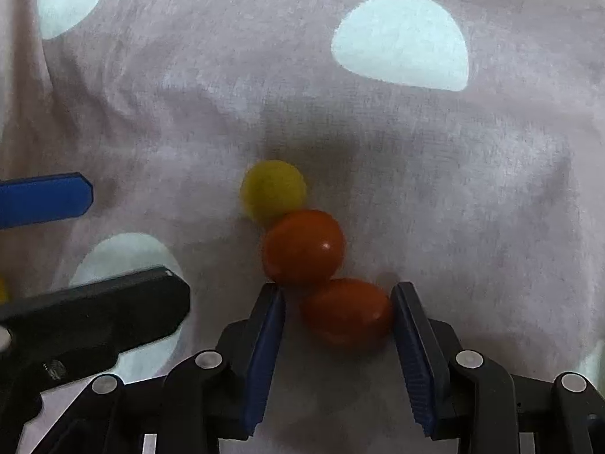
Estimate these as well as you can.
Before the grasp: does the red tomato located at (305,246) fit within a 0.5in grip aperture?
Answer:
No
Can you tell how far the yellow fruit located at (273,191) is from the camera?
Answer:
0.131m
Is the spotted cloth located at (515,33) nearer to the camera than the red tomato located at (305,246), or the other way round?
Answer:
The red tomato
